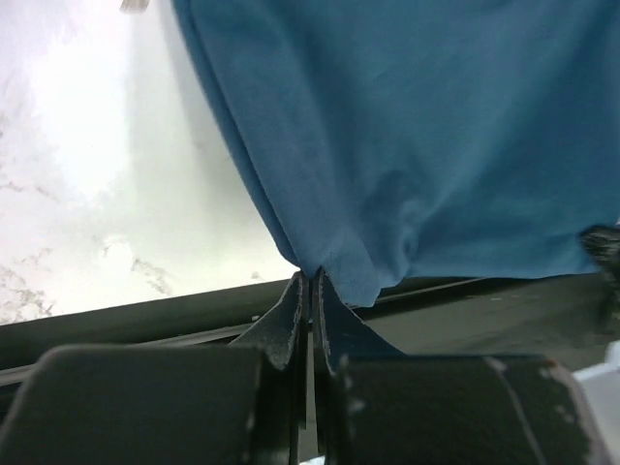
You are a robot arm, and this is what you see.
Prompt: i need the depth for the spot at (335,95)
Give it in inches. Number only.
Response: 7.5

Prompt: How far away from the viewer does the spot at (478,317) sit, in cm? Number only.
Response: 28.9

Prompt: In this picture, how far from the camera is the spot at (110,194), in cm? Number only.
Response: 17.5

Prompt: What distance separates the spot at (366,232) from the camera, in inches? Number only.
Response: 8.4

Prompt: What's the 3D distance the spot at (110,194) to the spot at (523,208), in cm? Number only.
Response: 23.1

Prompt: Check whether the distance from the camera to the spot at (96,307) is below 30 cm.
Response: yes

